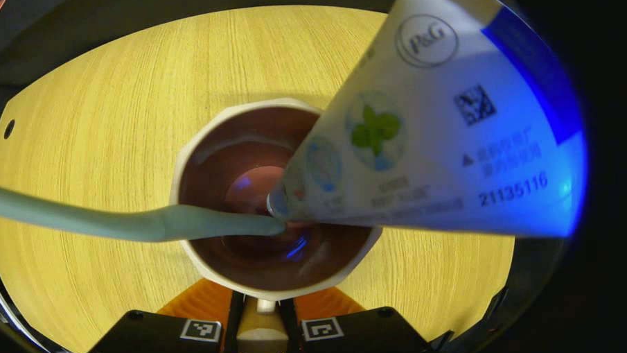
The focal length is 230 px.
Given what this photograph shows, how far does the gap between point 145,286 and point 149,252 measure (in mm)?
59

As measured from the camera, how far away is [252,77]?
290 mm

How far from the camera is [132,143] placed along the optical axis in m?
0.238

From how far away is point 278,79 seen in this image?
11.69 inches

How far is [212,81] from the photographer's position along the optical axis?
0.905 ft

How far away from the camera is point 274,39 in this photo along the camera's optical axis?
310 millimetres

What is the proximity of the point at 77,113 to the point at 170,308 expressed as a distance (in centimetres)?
43.9

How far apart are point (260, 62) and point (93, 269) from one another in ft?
1.481

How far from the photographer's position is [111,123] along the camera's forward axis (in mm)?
232

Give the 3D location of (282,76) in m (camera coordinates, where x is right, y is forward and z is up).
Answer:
(-0.040, 0.299, 0.169)

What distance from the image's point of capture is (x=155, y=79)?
0.252 meters

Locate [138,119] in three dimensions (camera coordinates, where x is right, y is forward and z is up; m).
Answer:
(-0.254, 0.243, 0.099)

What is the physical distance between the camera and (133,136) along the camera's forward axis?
9.42 inches

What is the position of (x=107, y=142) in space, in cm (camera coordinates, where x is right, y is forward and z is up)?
(-31.2, 22.8, 6.1)

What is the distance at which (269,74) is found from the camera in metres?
0.296

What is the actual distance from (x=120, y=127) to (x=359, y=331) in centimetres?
38.7
